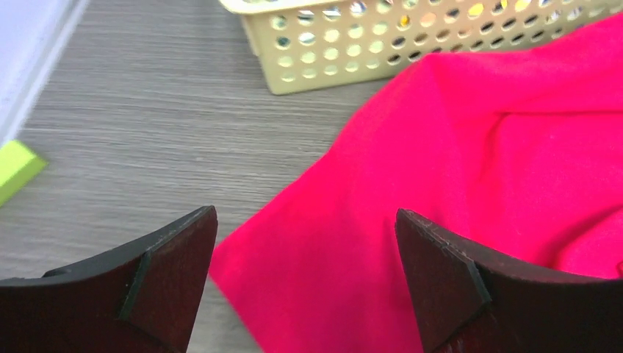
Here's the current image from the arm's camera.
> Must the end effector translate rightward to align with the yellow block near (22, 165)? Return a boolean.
False
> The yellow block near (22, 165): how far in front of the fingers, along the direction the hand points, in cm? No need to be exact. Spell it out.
Six centimetres
